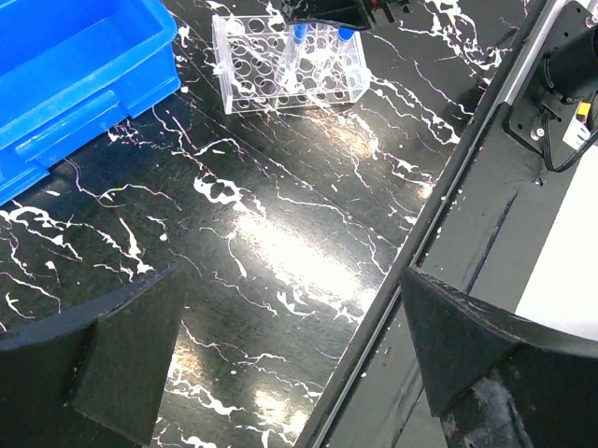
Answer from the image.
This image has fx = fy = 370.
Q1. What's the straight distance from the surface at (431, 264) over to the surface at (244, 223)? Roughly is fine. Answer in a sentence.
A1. Taking depth into account, the surface at (431, 264) and the surface at (244, 223) are 0.19 metres apart.

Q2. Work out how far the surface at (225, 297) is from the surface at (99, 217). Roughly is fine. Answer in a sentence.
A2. Measured in 3D, the distance from the surface at (225, 297) to the surface at (99, 217) is 0.13 metres.

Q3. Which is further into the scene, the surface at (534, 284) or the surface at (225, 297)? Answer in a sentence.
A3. As for the surface at (534, 284) and the surface at (225, 297), the farther away is the surface at (534, 284).

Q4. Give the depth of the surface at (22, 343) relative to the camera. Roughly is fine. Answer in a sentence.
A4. From the viewpoint of this photo, the surface at (22, 343) is 0.07 metres away.

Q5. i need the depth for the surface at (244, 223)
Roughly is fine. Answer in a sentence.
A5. The distance between the lens and the surface at (244, 223) is 0.33 metres.

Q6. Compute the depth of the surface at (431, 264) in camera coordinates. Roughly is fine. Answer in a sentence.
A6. The distance between the lens and the surface at (431, 264) is 0.37 metres.

